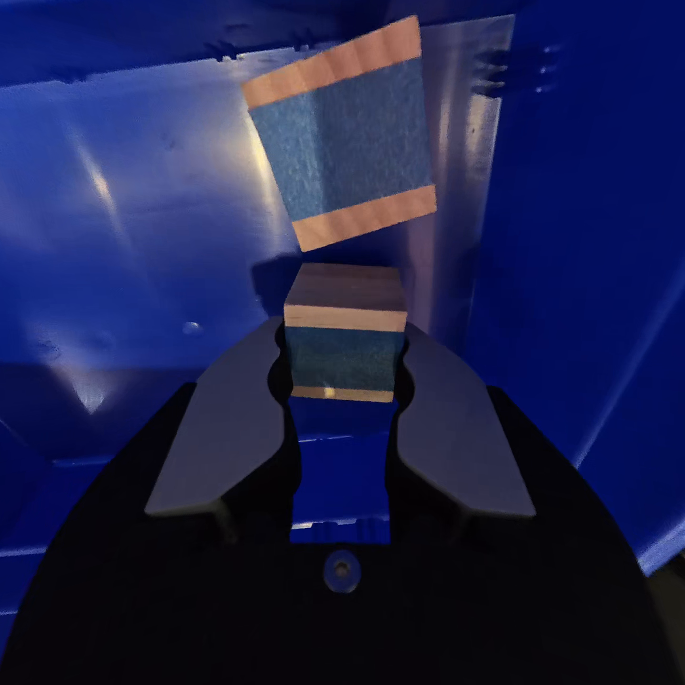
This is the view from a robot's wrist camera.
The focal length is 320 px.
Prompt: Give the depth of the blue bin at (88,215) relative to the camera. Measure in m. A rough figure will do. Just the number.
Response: 0.12

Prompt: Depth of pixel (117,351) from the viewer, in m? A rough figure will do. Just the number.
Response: 0.16

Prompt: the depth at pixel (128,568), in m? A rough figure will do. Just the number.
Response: 0.05

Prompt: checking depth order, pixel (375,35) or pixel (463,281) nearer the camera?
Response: pixel (375,35)

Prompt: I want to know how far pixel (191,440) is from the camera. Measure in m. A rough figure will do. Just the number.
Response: 0.07

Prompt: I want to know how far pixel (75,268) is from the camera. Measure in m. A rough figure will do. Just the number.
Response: 0.13

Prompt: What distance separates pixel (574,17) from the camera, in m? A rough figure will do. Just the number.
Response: 0.07

